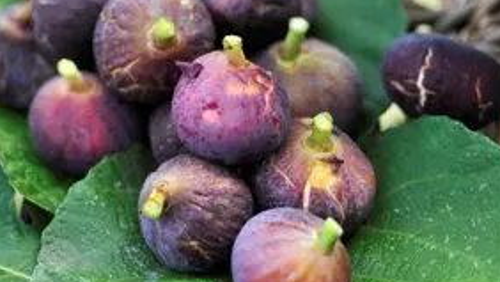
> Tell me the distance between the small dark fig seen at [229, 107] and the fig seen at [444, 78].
approx. 3.8 in
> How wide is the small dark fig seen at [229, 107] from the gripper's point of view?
approx. 1.5 in
